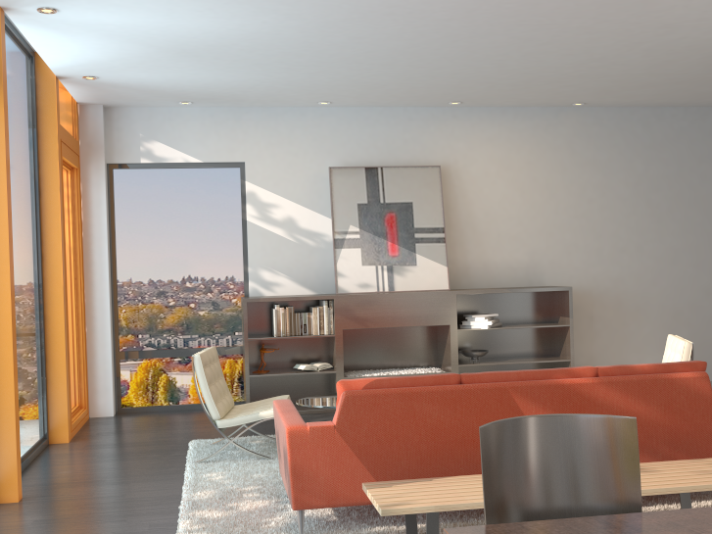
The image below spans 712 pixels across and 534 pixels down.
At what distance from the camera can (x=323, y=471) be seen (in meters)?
4.43

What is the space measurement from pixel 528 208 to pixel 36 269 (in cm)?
519

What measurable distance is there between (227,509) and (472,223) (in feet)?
17.2

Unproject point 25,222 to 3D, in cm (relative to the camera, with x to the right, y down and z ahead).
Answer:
(-264, -35, 696)

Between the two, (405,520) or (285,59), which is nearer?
(405,520)

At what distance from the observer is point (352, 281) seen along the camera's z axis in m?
8.95

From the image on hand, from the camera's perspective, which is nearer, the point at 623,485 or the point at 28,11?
the point at 623,485

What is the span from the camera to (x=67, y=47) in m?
6.55

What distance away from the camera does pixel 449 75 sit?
7932mm

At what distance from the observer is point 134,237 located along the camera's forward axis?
901 centimetres

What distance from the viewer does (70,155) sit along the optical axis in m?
8.08

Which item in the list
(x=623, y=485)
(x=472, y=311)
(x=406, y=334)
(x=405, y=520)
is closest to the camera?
(x=623, y=485)

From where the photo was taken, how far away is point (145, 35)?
20.6 feet

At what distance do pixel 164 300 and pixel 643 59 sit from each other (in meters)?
5.20

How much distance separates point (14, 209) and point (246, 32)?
86.7 inches

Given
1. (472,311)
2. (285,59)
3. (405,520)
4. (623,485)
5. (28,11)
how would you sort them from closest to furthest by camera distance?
(623,485) < (405,520) < (28,11) < (285,59) < (472,311)

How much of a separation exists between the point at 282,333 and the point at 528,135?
3546mm

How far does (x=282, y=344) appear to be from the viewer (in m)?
9.03

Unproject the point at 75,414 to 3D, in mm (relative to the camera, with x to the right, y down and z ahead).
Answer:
(-2639, 1394, 8159)

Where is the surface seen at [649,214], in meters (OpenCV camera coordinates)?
(3.33, -0.60, 9.86)

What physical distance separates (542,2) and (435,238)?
3.71m

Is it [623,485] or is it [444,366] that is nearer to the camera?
[623,485]

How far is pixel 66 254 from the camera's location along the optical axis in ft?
27.2
